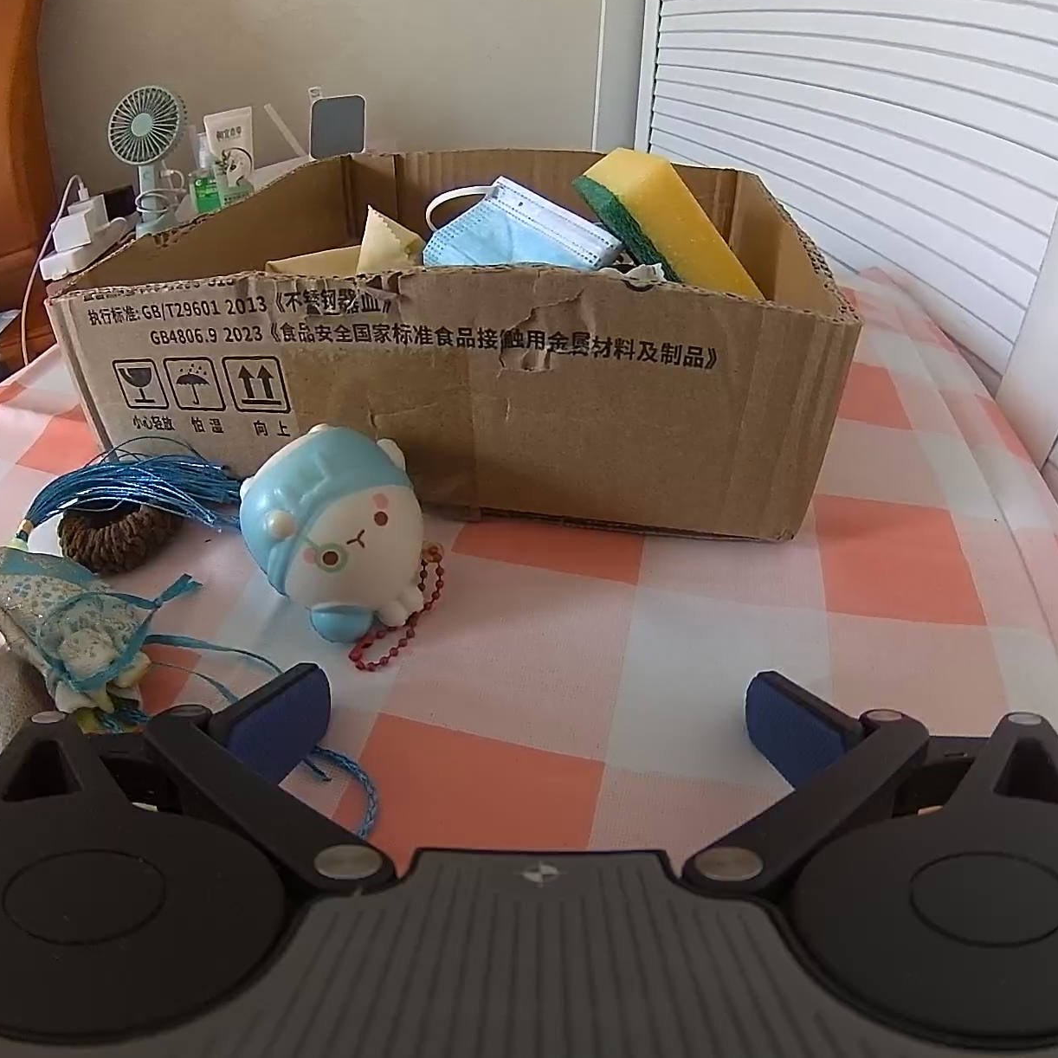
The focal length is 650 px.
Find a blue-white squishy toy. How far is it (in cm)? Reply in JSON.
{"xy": [338, 531], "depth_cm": 14.6}
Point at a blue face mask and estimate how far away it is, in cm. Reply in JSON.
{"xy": [515, 232], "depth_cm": 25.2}
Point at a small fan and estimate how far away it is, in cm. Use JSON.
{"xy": [143, 141], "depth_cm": 56.4}
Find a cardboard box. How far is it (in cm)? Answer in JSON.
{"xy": [606, 418], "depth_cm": 16.7}
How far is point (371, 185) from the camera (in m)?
0.355
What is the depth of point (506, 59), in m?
0.756
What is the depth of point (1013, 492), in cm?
21.6
